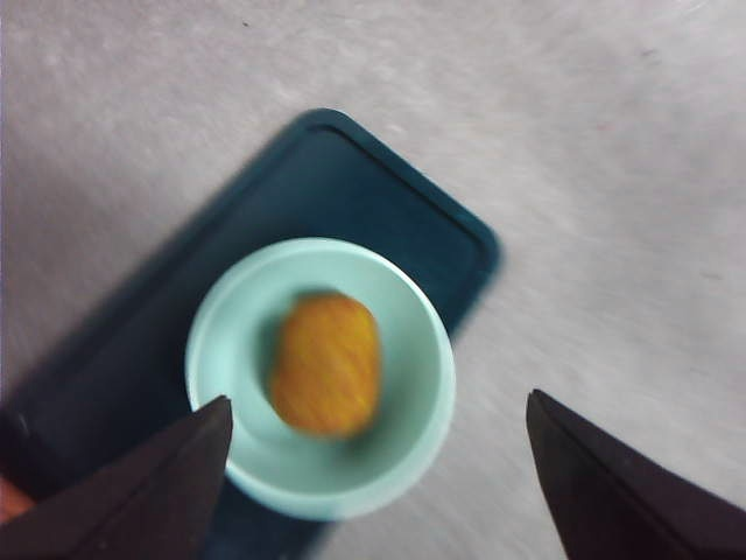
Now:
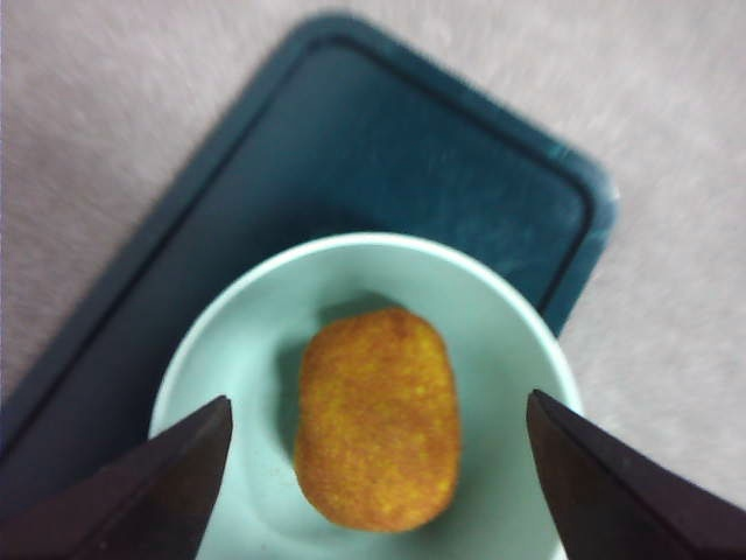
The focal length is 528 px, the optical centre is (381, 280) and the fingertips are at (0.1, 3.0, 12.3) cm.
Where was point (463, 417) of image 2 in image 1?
[384, 370]
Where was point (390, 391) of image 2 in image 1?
[339, 345]
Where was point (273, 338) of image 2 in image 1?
[262, 314]
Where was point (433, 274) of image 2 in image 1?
[370, 275]
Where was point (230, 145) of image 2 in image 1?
[249, 183]
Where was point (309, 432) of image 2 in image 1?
[285, 367]
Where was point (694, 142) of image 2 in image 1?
[559, 225]
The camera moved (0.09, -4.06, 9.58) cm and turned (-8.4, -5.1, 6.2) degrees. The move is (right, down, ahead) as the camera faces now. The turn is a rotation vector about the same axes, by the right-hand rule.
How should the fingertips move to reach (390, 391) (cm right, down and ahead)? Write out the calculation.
Match in image 1: (339, 345)
Lens distortion: small
Corrected for the turn = (339, 345) rotated by (8.4, 5.1, -6.2) degrees = (389, 269)
Parallax in y = 269 - 391 = -122 px
Pixels from centre = 269 - 280 = -11 px
Depth = (focal length × move down - pixels from centre × move ahead) / parallax = (528 × (-4.06) - (-11) × 9.58) / (-122) = (-2143.68 - (-105.38)) / (-122) = -2038.3 / (-122) = 16.7 cm
Right of the camera = (x - centre x) × depth / focal length = (390 - 381) × 16.7 / 528 = 0.3 cm
Down from the camera = (y - centre y) × depth / focal length = (391 - 280) × 16.7 / 528 = 3.5 cm
Offset = (right, down, depth) - fingertips = (0.3, 3.5, 16.7) - (0.1, 3.0, 12.3) = (0.2, 0.5, 4.4) cm
Between the fingers? no
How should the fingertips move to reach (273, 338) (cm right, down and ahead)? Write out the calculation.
Match in image 1: (262, 314)
Lens distortion: small
Corrected for the turn = (262, 314) rotated by (8.4, 5.1, -6.2) degrees = (311, 247)
Parallax in y = 247 - 338 = -91 px
Pixels from centre = 247 - 280 = -33 px
Depth = (focal length × move down - pixels from centre × move ahead) / parallax = (528 × (-4.06) - (-33) × 9.58) / (-91) = (-2143.68 - (-316.14)) / (-91) = -1827.54 / (-91) = 20.1 cm
Right of the camera = (x - centre x) × depth / focal length = (273 - 381) × 20.1 / 528 = -4.1 cm
Down from the camera = (y - centre y) × depth / focal length = (338 - 280) × 20.1 / 528 = 2.2 cm
Offset = (right, down, depth) - fingertips = (-4.1, 2.2, 20.1) - (0.1, 3.0, 12.3) = (-4.2, -0.8, 7.8) cm
Between the fingers? no
